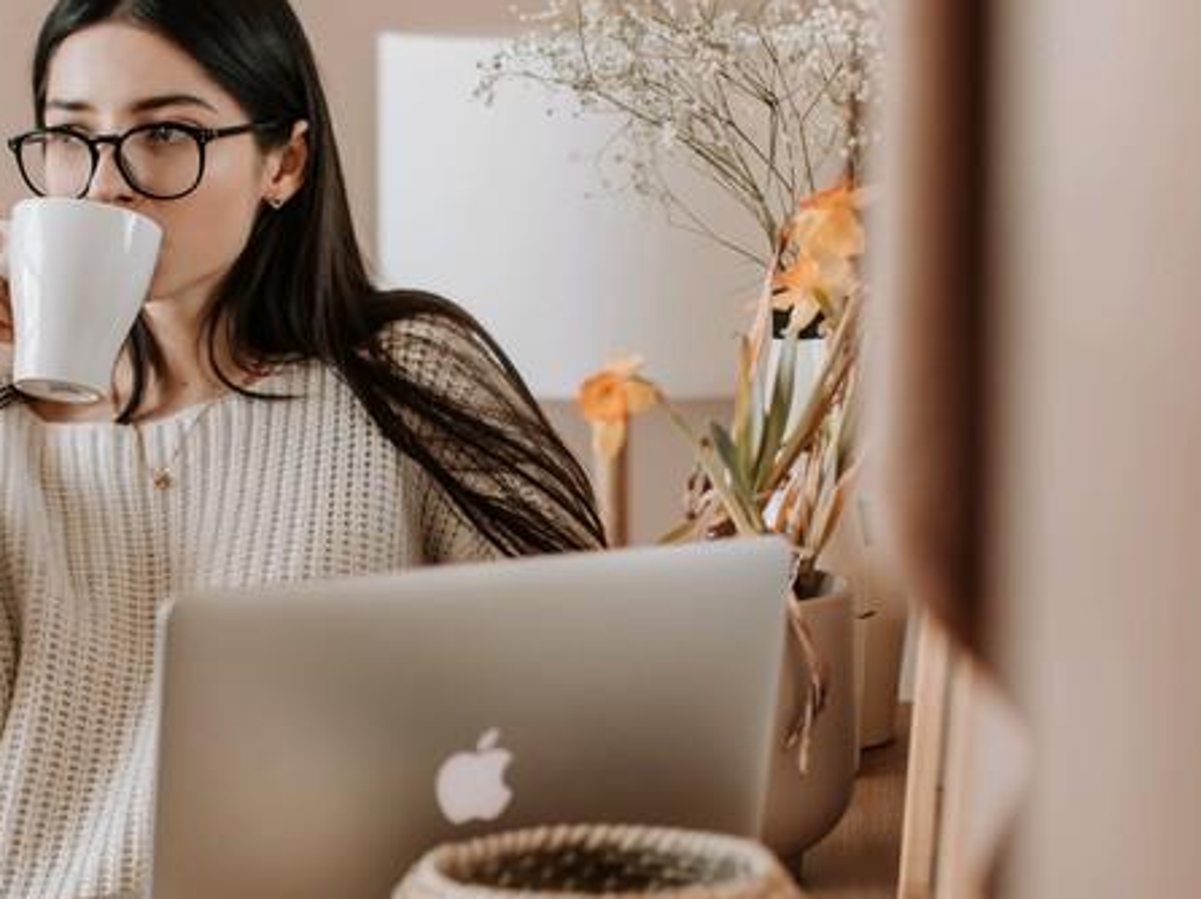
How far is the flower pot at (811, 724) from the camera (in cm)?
113.6
